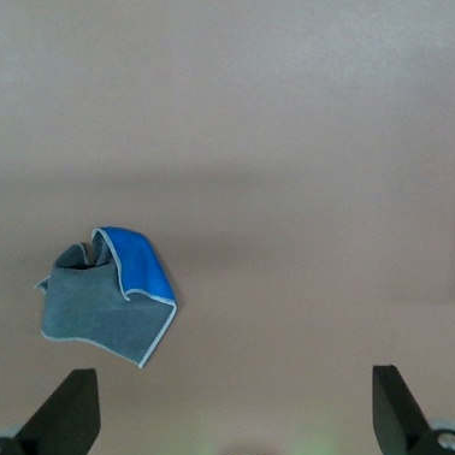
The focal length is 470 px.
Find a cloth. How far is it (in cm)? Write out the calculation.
Position in the image: (107, 296)
Edges: (50, 272), (176, 312)
Size in the image = sqrt((176 - 50)^2 + (312 - 272)^2) = 132 px
True size ≈ 17.1 cm
Depth = focal length * true size / size in the image = 470 * 17.1 / 132 = 60.9 cm
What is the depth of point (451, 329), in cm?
64.6
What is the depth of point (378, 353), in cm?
65.8
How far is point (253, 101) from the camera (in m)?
0.586
